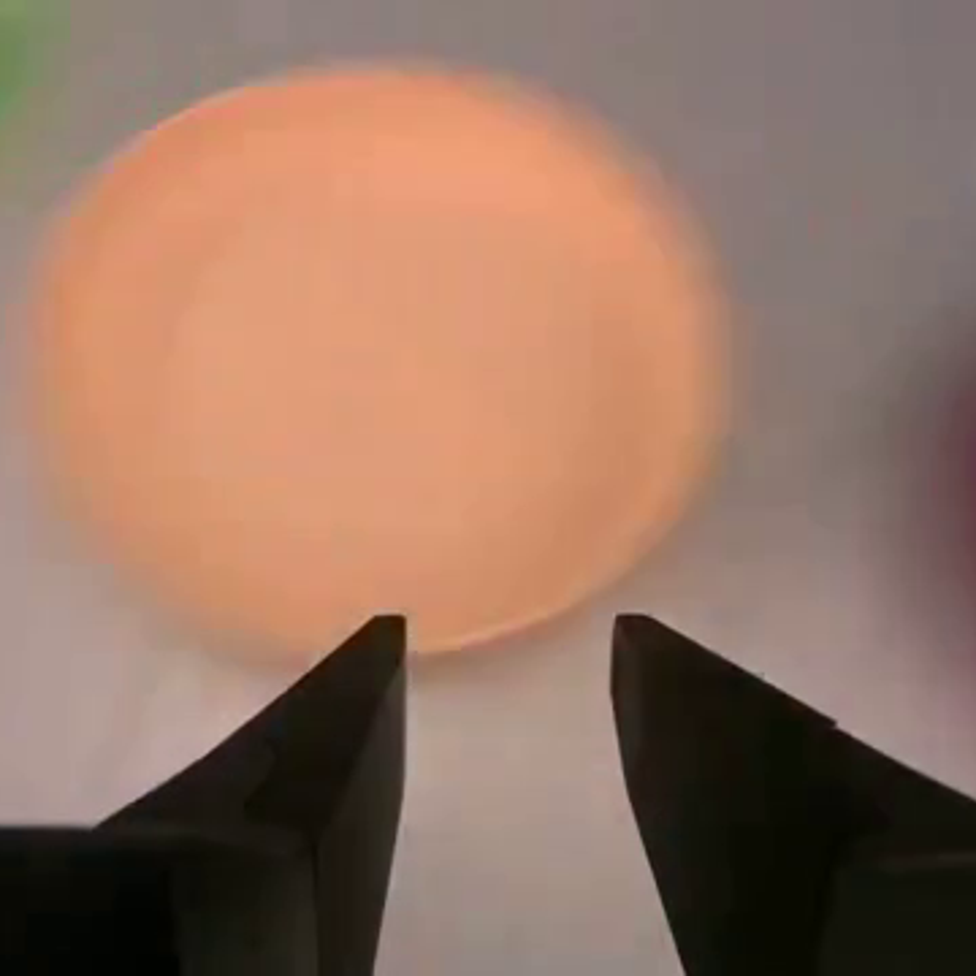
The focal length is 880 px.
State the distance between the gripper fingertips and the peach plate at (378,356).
Approx. 6.3 inches

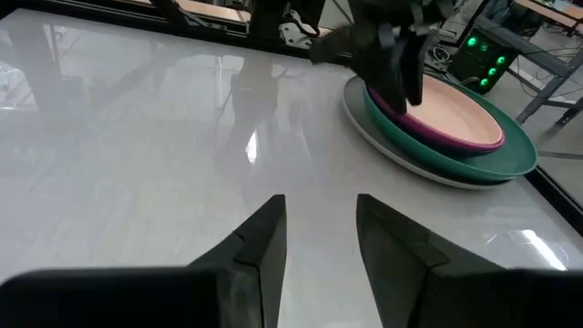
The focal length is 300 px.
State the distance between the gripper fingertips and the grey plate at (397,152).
Approx. 10.9 inches

